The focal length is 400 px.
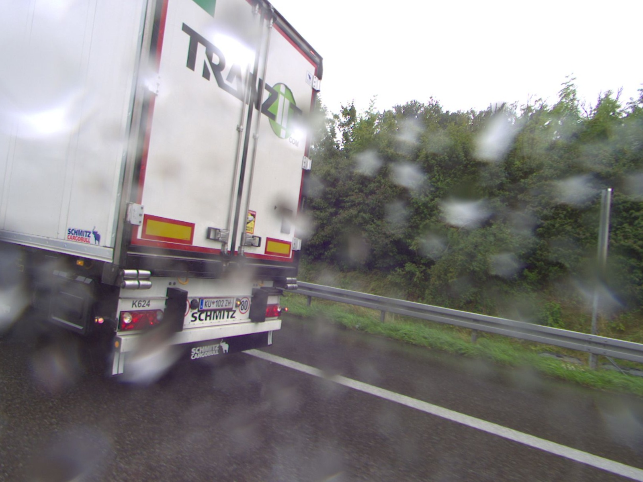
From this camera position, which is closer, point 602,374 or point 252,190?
point 252,190

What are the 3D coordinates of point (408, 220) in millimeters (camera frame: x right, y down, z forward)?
(2748, -634, 12718)

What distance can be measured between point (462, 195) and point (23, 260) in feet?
36.5

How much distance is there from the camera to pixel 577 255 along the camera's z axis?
10.9 meters

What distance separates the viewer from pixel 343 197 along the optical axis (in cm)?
1401

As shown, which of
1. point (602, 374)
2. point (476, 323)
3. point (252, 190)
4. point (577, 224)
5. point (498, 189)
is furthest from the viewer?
point (498, 189)

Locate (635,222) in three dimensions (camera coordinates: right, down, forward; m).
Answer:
(7.84, -0.44, 10.19)

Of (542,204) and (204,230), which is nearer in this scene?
(204,230)

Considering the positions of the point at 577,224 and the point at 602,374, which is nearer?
the point at 602,374

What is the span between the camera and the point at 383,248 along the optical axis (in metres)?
12.7

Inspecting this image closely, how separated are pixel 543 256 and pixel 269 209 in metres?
9.61

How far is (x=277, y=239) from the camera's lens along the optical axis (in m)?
4.84

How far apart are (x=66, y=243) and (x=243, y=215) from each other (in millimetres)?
1628

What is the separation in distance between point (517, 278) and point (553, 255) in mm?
1153

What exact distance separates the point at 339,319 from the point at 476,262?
439cm

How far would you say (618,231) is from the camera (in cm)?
1041

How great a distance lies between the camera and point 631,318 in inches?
402

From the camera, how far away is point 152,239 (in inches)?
129

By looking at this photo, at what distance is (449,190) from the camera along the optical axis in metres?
12.4

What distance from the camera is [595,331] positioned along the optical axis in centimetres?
864

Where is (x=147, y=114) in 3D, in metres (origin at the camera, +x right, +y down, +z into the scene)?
(-1.41, -0.98, 3.18)

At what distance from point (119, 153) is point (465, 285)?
10494mm

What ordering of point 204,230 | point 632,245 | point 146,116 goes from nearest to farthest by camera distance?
point 146,116
point 204,230
point 632,245
